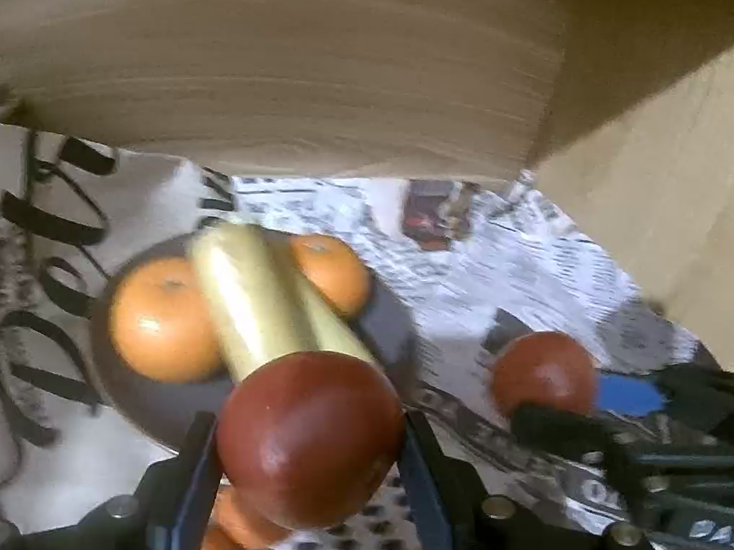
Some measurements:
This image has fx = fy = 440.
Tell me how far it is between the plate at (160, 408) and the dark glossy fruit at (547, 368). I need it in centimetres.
They're about 17.6 centimetres apart.

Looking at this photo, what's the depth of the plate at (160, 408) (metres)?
Around 0.207 metres.

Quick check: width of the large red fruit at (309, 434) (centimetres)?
Just about 4.2 centimetres.

